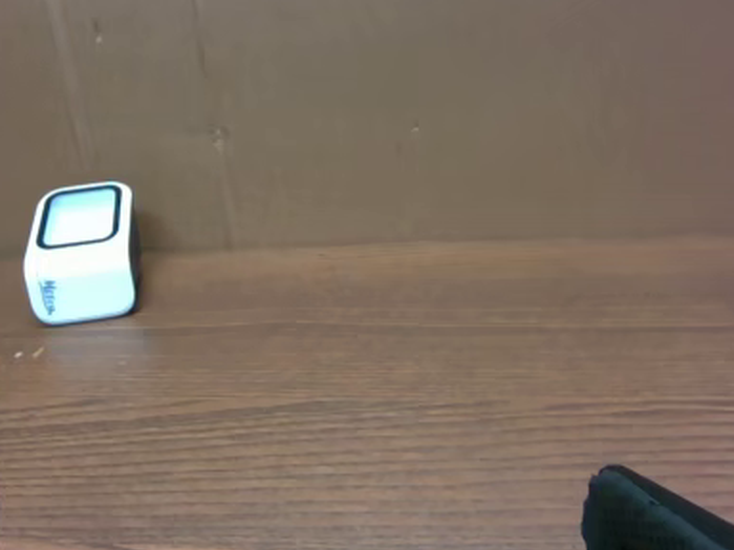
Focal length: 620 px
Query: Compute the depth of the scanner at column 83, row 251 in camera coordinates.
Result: 52.7 centimetres
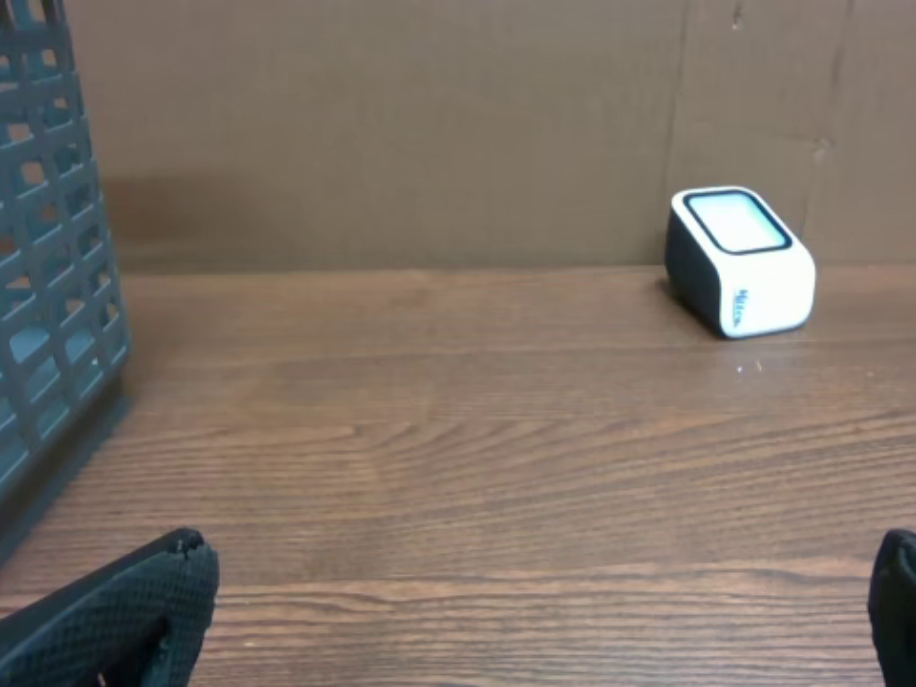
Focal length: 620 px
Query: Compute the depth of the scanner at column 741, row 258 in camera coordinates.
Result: 48.3 centimetres
